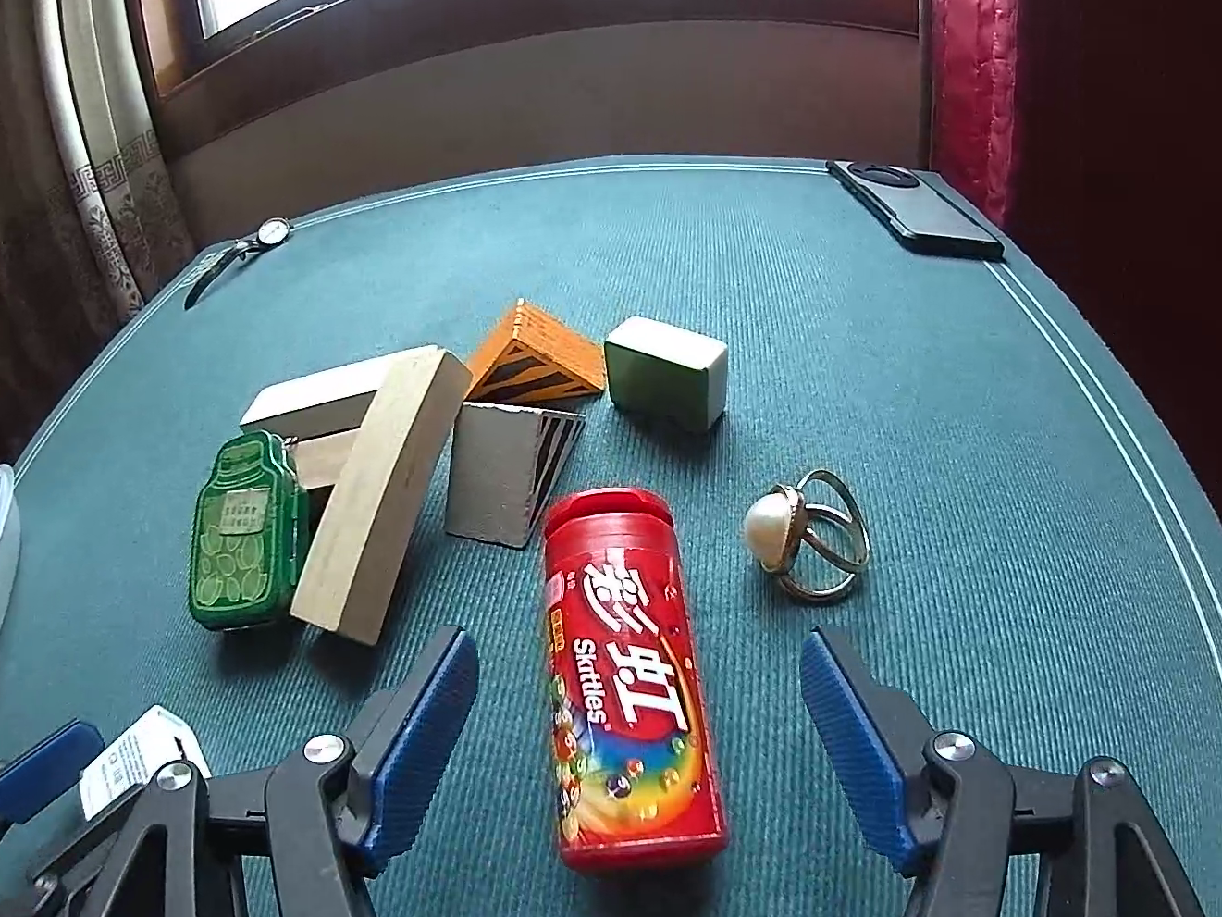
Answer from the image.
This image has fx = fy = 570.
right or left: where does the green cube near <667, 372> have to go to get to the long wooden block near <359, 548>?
left
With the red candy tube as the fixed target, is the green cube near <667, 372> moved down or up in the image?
down
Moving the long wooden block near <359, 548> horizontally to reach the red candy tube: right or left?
right
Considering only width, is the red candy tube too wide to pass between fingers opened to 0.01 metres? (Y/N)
Y
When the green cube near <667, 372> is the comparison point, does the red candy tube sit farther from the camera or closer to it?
closer
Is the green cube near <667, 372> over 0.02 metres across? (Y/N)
Y
